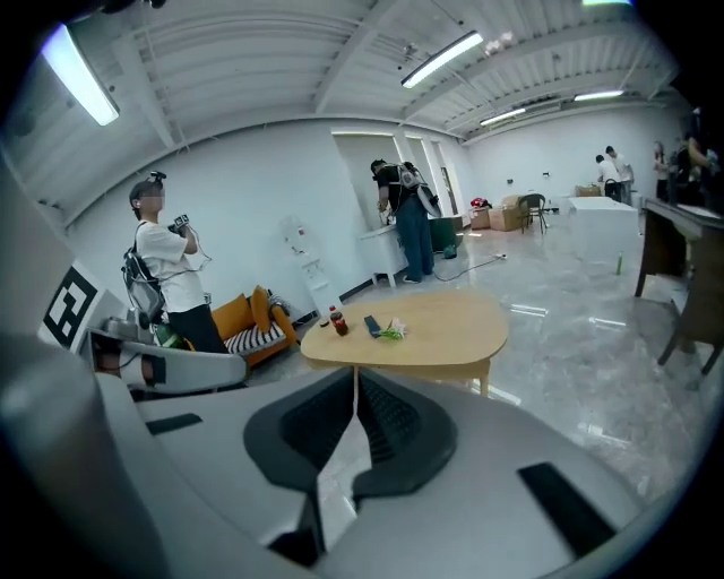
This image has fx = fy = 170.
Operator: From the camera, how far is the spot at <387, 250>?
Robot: 2.25m
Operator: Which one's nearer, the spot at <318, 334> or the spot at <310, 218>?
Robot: the spot at <318, 334>
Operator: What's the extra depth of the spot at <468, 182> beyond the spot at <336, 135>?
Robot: 1.96m
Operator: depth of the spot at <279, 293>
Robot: 2.05m
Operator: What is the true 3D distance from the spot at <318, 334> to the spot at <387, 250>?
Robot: 1.63m
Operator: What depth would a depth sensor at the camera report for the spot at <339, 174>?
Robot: 2.31m
